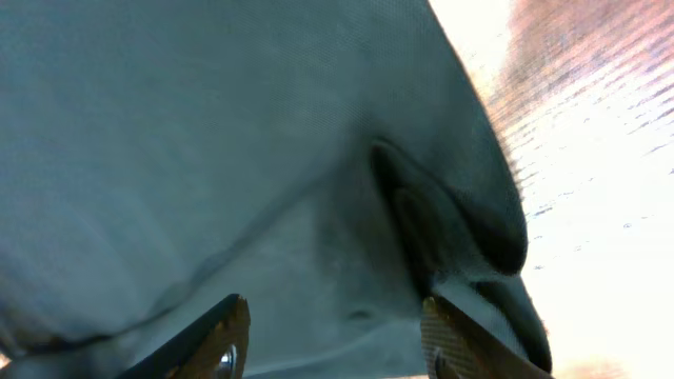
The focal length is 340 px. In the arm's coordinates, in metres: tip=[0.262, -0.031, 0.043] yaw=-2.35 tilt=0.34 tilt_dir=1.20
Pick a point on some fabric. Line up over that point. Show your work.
Fabric: at (197, 111)
Spot straight below the gripper: (375, 209)
Gap right in the image ≈ -0.077 m
Gap up in the image ≈ 0.032 m
Image right, in the arm's axes = (cos(yaw), sin(yaw)) = (cos(-2.35), sin(-2.35)) = (-0.703, -0.711)
Image up, in the arm's axes = (-sin(yaw), cos(yaw)) = (0.711, -0.703)
Move = gap right × image right + gap up × image up = -0.077 × (-0.703, -0.711) + 0.032 × (0.711, -0.703) = (0.077, 0.032) m
Target = tip + move = (0.262, -0.031) + (0.077, 0.032) = (0.339, 0.001) m
Distance to move = √(0.077² + 0.032²) = 0.083 m
Lined up before moving (within 0.02 m)? 0.083 ≥ 0.02, so no
